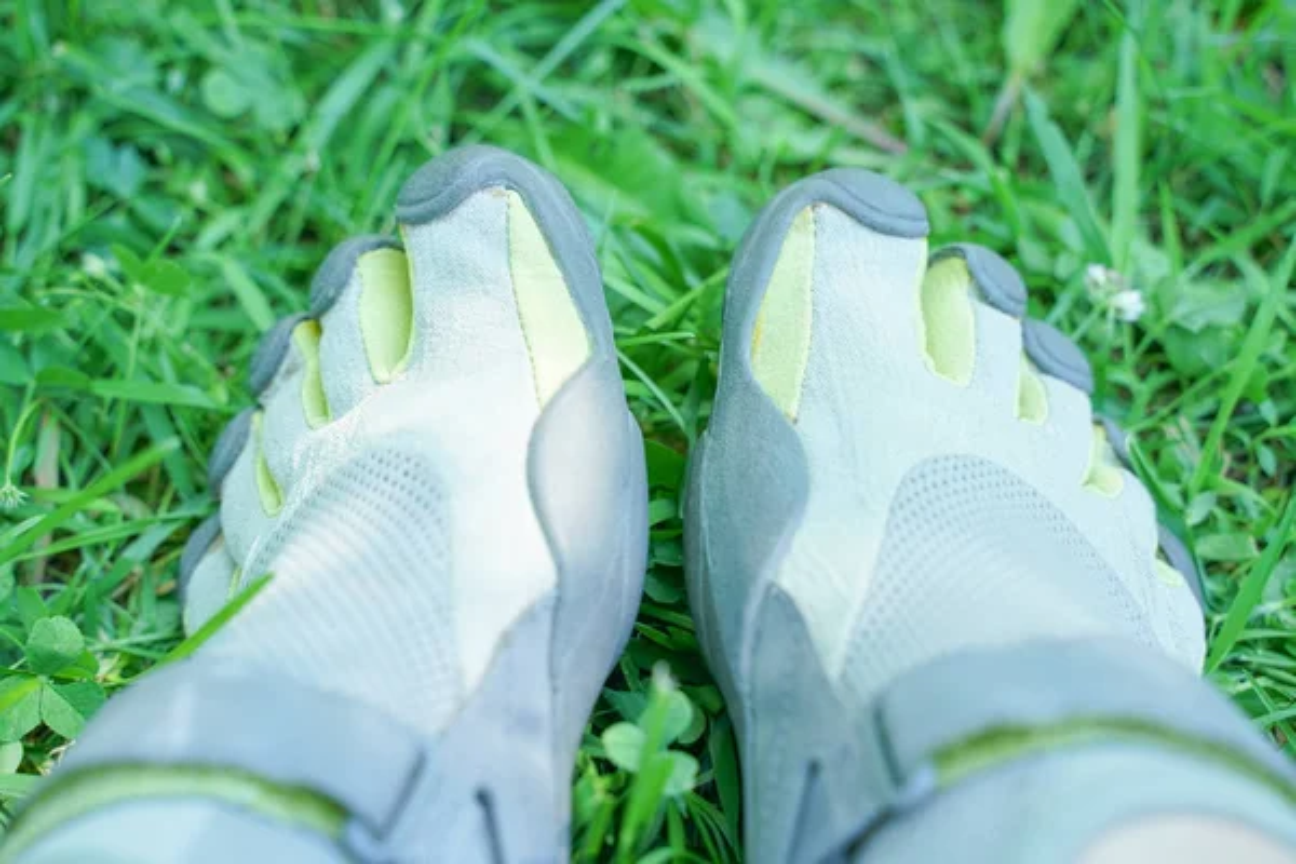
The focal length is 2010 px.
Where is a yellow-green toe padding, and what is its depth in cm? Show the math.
Pixel: (787, 318)
Edge pixels: (778, 407), (802, 210)
Size in the image = sqrt((802 - 778)^2 + (407 - 210)^2) = 198 px
Real size ≈ 4.0 cm
Distance from the camera = focal length * real size / size in the image = 2010 * 4.0 / 198 = 40.6 cm
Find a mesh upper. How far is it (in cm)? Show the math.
Pixel: (979, 575)
Edge pixels: (869, 590), (1150, 577)
Size in the image = sqrt((1150 - 869)^2 + (590 - 577)^2) = 281 px
Real size ≈ 5.1 cm
Distance from the camera = focal length * real size / size in the image = 2010 * 5.1 / 281 = 36.5 cm
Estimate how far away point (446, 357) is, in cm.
39.9
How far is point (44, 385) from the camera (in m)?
0.450
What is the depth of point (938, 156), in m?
0.511
